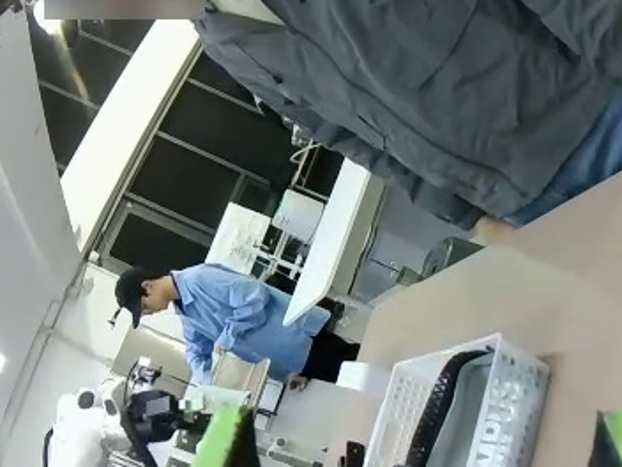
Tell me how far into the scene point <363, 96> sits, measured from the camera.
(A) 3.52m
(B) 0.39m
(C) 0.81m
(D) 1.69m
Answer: (C) 0.81m
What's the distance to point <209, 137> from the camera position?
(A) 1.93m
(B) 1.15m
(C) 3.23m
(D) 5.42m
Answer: (D) 5.42m
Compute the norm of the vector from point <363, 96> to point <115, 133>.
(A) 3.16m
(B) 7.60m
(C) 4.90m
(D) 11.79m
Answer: (C) 4.90m
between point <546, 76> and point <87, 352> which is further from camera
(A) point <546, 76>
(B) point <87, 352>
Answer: (B) point <87, 352>
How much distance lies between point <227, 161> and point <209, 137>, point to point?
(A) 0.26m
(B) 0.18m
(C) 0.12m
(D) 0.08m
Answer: (A) 0.26m
